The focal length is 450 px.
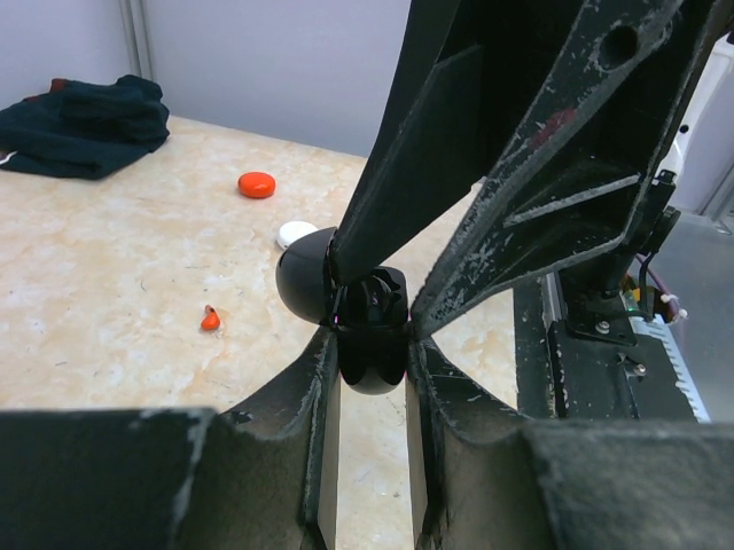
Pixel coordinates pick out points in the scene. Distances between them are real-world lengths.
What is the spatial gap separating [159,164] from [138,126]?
0.191ft

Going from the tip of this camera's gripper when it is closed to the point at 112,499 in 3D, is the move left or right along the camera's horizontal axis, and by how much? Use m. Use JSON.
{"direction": "left", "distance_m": 0.019}

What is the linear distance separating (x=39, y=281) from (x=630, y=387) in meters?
0.55

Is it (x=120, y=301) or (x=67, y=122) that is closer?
(x=120, y=301)

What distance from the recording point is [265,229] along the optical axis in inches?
21.14

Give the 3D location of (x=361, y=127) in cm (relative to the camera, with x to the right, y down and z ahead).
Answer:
(-2.0, -26.2, 79.3)

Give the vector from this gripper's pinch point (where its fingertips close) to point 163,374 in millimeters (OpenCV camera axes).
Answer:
(-167, 59, 203)

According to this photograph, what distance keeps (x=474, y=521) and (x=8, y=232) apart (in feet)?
1.88

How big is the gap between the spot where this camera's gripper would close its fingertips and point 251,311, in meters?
0.30

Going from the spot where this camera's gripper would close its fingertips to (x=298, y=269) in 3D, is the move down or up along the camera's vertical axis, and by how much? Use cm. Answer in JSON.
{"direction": "up", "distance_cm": 2.1}

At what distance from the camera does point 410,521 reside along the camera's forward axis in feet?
0.95

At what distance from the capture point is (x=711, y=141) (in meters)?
0.68

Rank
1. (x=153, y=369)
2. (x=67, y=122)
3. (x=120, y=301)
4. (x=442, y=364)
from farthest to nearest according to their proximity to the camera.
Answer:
1. (x=67, y=122)
2. (x=120, y=301)
3. (x=153, y=369)
4. (x=442, y=364)

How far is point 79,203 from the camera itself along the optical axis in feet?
1.73

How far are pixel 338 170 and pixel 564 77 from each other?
0.62 meters

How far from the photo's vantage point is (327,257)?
0.416 ft

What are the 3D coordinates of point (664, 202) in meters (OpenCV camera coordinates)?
(0.270, -0.068, 0.411)

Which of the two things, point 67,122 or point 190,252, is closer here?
point 190,252

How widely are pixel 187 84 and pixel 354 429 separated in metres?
0.75

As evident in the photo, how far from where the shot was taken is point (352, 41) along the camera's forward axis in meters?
0.72

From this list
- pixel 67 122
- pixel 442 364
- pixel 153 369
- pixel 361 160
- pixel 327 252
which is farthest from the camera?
pixel 361 160

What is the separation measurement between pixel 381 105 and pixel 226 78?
11.26 inches

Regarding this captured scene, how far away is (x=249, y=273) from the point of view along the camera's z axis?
46.6cm

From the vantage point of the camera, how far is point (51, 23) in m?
0.64

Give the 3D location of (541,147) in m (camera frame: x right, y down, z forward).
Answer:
(0.037, -0.028, 0.098)

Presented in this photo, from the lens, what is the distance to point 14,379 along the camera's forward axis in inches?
12.97

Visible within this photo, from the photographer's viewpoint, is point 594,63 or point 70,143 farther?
point 70,143
